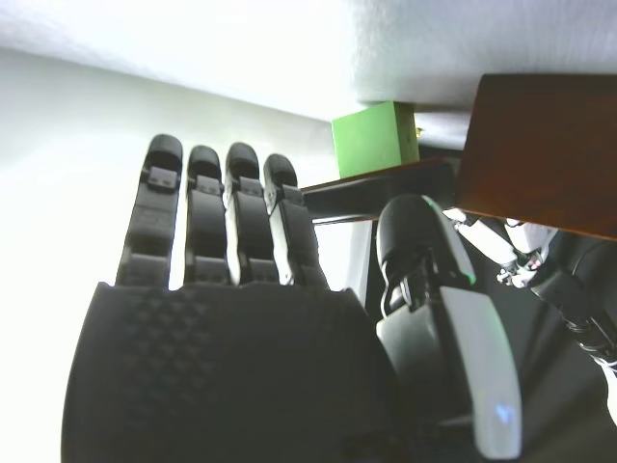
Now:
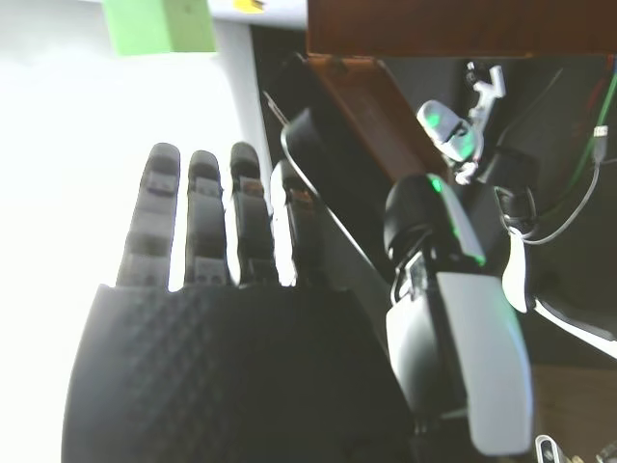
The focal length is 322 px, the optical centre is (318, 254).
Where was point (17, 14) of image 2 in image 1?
[229, 112]
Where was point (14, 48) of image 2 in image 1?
[218, 136]
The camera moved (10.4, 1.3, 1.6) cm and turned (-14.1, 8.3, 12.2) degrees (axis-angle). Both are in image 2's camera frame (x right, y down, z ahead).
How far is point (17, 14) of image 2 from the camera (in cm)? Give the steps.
Same point in image 1: (229, 112)
Lens distortion: too large to triangulate
Depth by eye ≈ 32.1 cm
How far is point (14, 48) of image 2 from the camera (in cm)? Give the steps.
Same point in image 1: (218, 136)
Lens distortion: too large to triangulate
Depth by eye ≈ 32.9 cm
